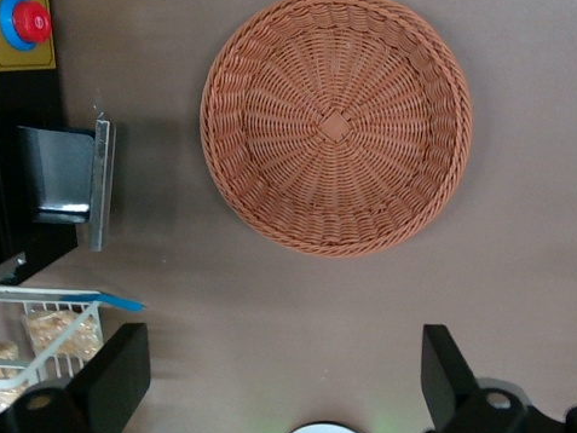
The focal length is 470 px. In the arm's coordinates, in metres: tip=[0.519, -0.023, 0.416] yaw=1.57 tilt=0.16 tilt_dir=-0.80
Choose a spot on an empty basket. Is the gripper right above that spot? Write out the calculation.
Empty basket: at (338, 121)
Going straight down, the gripper lands at: (349, 133)
Gap right in the image ≈ -0.014 m
Gap up in the image ≈ 0.014 m
Image right, in the arm's axes = (cos(yaw), sin(yaw)) = (cos(1.57), sin(1.57)) = (0.001, 1.000)
Image up, in the arm's axes = (-sin(yaw), cos(yaw)) = (-1.000, 0.001)
Move = gap right × image right + gap up × image up = -0.014 × (0.001, 1.000) + 0.014 × (-1.000, 0.001) = (-0.014, -0.014) m
New position = tip + move = (0.519, -0.023) + (-0.014, -0.014) = (0.505, -0.037) m
Length of the move = √((-0.014)² + (-0.014)²) = 0.01980 m
Lined up (within 0.02 m)? 0.01980 < 0.02, so yes
